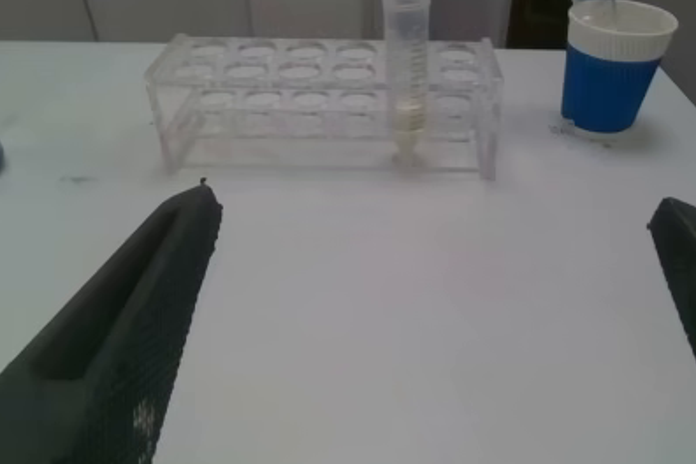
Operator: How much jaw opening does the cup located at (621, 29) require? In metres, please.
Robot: Maybe 0.063 metres.
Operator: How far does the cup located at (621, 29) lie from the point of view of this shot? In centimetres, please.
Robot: The cup located at (621, 29) sits about 43.5 centimetres away.
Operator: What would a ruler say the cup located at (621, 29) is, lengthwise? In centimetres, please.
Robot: About 10.0 centimetres, I think.
